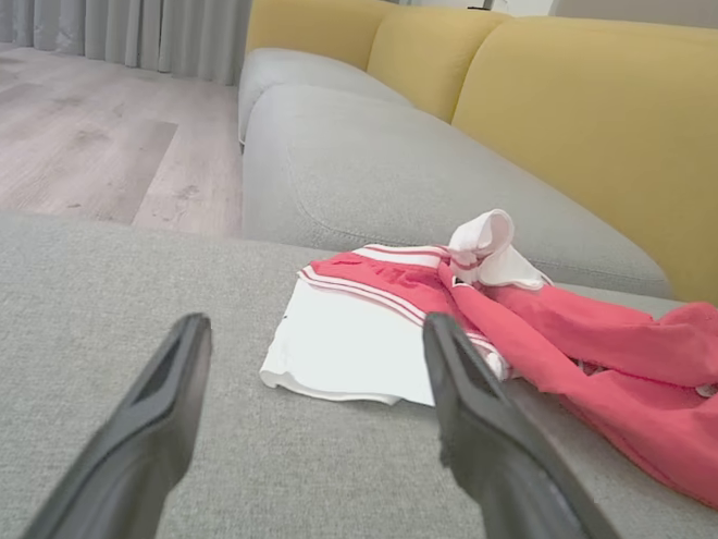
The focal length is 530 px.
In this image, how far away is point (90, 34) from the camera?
10.453 ft

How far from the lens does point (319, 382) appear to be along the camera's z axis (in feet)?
0.868

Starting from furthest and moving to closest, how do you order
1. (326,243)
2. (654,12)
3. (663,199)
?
(654,12)
(663,199)
(326,243)

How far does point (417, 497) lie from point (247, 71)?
2.222m

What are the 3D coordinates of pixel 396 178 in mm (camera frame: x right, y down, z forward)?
(51, -129, 764)

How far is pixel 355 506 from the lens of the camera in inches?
8.13

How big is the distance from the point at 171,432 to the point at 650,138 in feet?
3.324

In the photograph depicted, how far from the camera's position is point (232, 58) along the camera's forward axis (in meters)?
3.438

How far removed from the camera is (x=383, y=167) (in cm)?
79.2

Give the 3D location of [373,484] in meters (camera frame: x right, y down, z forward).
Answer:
(0.006, 0.089, 0.219)

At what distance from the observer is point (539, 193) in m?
0.907

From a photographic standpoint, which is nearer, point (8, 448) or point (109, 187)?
point (8, 448)

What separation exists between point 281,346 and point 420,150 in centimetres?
73.4

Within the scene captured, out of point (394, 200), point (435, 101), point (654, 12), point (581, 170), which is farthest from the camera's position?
point (435, 101)

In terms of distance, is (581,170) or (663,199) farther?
(581,170)

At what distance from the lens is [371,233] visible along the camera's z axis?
0.628m

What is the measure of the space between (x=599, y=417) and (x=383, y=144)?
2.449ft

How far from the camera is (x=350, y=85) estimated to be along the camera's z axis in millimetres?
1783

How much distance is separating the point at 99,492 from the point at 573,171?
1.144m

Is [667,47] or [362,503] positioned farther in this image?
[667,47]

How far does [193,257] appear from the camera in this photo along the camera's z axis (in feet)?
1.232

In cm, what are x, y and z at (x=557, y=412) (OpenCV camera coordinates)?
(10.7, 7.7, 29.2)

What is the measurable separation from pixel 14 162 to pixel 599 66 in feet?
4.870
